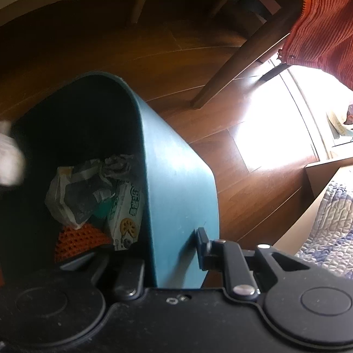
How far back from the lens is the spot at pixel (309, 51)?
approx. 138mm
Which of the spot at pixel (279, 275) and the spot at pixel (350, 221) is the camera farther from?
the spot at pixel (350, 221)
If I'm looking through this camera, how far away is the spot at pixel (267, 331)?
approx. 37mm
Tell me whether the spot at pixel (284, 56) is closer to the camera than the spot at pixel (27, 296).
no
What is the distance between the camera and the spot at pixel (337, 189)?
approx. 203mm
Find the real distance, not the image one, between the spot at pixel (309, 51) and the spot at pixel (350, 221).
approx. 192mm
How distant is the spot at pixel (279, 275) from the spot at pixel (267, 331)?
approx. 26mm
